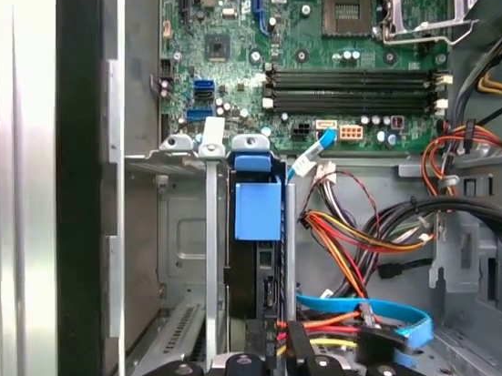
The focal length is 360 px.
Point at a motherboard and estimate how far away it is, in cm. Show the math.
Position in the image: (284, 56)
Opposite edges: (160, 64), (447, 64)
Size in the image = 447 - 160 = 287 px
Actual size ≈ 24.6 cm
Depth = focal length * actual size / size in the image = 360 * 24.6 / 287 = 30.9 cm
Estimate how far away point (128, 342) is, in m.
0.214
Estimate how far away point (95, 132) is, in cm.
15.1
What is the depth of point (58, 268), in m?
0.151
